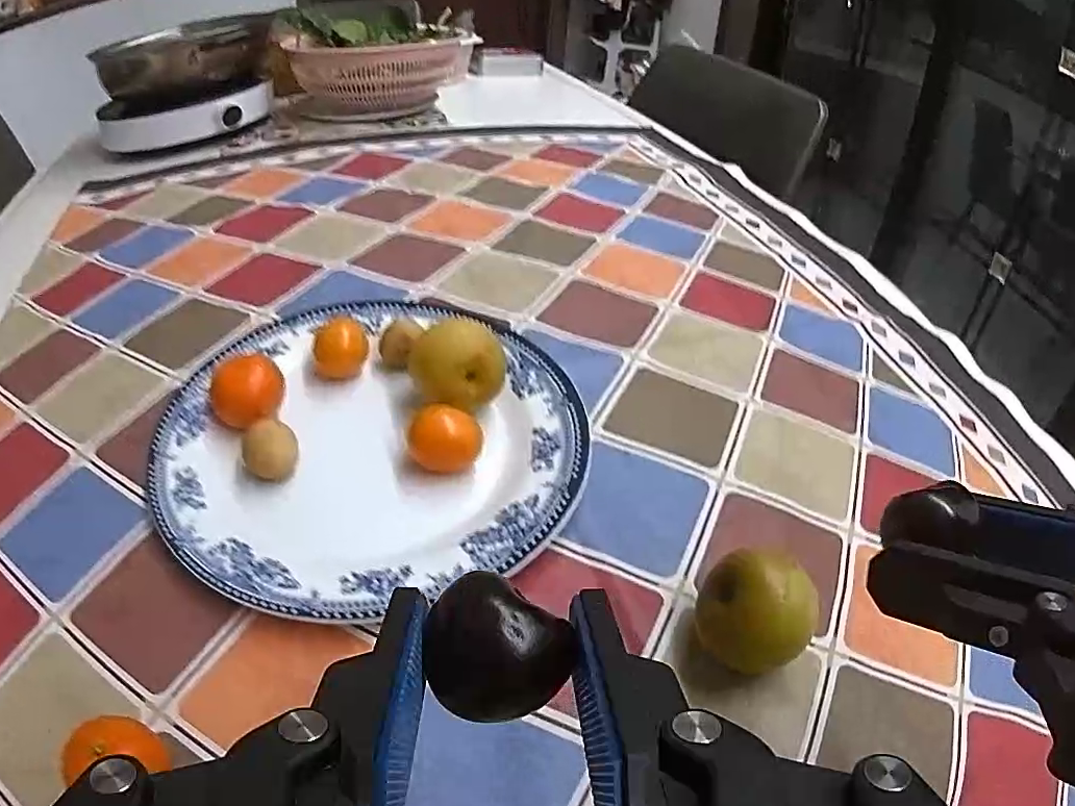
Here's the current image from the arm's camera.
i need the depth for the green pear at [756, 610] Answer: 20.9 centimetres
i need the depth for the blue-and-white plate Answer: 26.8 centimetres
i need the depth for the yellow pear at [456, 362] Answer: 30.5 centimetres
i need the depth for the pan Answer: 58.6 centimetres
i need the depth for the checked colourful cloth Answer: 42.0 centimetres
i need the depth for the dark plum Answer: 10.7 centimetres
